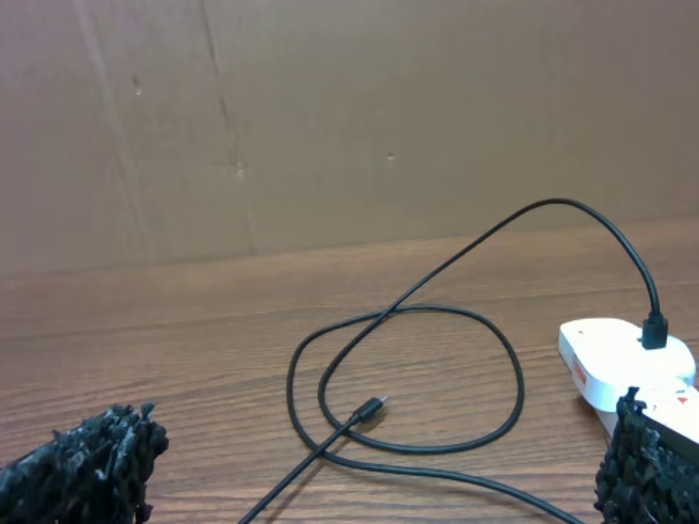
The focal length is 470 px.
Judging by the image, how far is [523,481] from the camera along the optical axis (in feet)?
0.937

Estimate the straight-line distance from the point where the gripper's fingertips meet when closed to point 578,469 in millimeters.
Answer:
254

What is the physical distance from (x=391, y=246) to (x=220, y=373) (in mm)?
288

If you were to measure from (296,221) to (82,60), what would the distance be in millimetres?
310

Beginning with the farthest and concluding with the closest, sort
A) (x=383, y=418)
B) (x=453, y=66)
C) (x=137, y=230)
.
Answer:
1. (x=137, y=230)
2. (x=453, y=66)
3. (x=383, y=418)

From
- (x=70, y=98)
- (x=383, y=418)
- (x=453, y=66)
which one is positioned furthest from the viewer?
(x=70, y=98)

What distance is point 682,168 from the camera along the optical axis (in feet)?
1.899

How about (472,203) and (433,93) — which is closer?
(433,93)

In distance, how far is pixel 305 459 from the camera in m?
0.320

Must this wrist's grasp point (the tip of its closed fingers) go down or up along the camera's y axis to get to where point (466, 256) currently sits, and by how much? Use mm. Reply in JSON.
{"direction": "up", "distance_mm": 41}

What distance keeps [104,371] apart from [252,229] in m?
0.262

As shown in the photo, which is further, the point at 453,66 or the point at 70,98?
the point at 70,98

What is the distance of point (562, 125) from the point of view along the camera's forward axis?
566 mm

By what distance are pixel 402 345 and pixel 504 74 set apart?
0.347m

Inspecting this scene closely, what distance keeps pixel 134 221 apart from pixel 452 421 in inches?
19.97

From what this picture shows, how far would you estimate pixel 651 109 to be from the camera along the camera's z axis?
551mm

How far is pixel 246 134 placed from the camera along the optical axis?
594 millimetres

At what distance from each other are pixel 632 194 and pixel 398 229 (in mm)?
314

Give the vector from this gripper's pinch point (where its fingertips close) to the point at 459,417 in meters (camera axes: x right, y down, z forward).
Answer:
(0.074, 0.079, 0.245)

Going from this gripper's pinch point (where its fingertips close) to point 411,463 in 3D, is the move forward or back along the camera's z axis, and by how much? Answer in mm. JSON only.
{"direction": "forward", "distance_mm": 215}

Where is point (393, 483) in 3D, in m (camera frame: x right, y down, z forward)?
(0.029, 0.141, 0.298)

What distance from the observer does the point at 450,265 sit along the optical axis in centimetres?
55.9

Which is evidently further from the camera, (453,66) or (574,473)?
(453,66)

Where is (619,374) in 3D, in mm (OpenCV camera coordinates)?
(171, 71, 285)

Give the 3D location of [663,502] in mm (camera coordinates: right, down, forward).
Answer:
(53, 41, 76)

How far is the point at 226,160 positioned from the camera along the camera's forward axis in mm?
610

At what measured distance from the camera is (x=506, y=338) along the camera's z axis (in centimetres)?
41.5
